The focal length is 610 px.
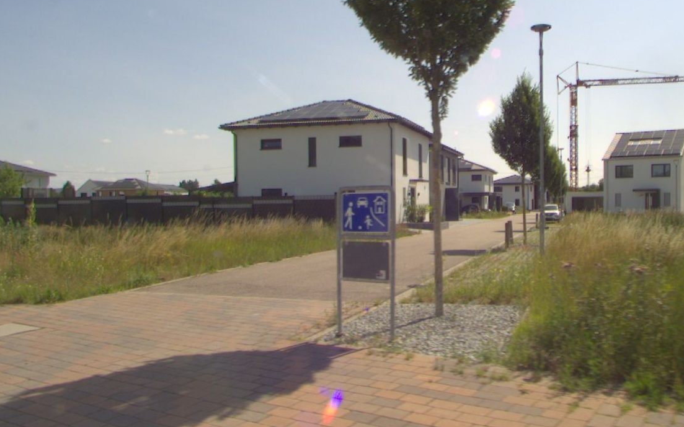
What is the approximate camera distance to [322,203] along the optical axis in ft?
111

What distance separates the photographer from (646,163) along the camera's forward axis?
196 ft

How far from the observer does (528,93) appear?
69.8ft

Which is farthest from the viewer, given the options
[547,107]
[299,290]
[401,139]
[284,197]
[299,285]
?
[401,139]

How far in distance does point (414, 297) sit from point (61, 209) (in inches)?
1408

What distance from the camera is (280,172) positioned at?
38.6 meters

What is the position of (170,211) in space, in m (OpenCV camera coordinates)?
(-10.00, -0.12, 37.23)

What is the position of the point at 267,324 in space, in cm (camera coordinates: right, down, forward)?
(-90, 132, 767)

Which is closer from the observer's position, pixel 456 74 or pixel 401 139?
pixel 456 74

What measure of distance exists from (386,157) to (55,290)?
27290 millimetres

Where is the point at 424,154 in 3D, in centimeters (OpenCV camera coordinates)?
(585, -403, 4267)

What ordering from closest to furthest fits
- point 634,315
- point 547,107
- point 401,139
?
point 634,315, point 547,107, point 401,139

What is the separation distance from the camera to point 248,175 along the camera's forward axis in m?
39.4

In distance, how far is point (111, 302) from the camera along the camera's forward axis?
979 centimetres

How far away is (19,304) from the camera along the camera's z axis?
32.3 feet

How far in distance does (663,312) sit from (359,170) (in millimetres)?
32113

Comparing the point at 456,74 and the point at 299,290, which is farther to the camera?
the point at 299,290

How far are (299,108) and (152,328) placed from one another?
3459cm

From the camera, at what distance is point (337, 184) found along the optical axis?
1467 inches

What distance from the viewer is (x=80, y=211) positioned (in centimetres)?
3971

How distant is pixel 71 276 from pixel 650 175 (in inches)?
2389

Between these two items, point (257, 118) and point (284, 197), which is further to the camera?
point (257, 118)

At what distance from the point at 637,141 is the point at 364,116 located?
41758 millimetres
